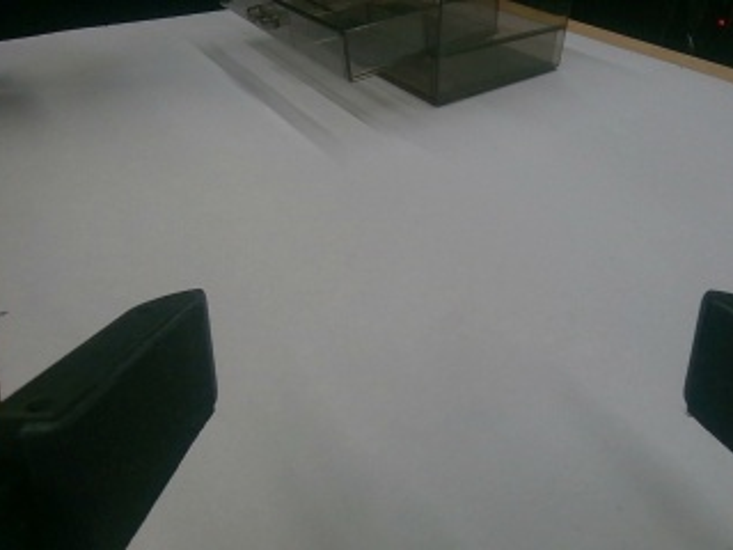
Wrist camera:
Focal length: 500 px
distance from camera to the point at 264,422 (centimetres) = 17
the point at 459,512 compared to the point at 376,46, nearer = point at 459,512
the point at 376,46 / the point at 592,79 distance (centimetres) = 19
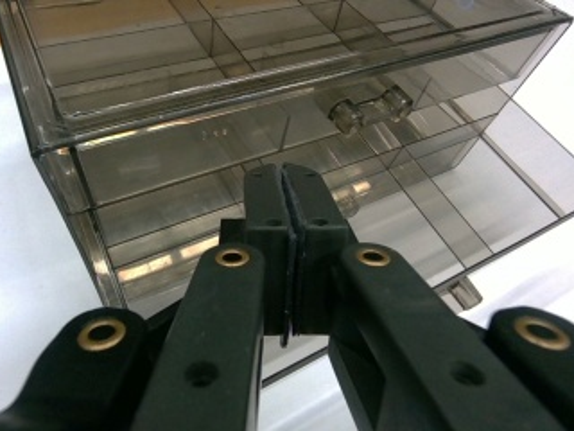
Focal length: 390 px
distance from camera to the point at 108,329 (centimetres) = 6
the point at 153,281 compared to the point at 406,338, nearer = point at 406,338
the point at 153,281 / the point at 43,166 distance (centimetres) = 11
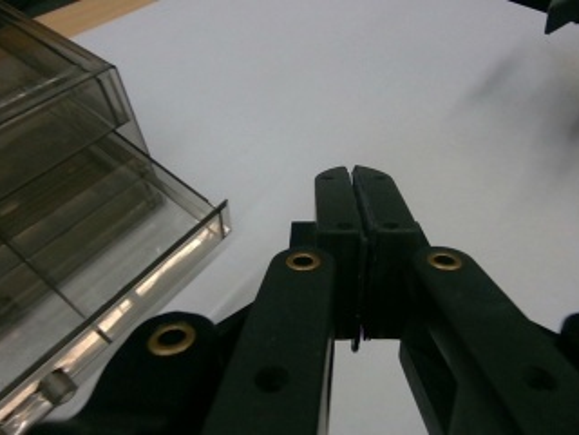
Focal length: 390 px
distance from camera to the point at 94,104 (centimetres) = 20
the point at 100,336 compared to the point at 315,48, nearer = point at 100,336
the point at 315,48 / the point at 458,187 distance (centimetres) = 21
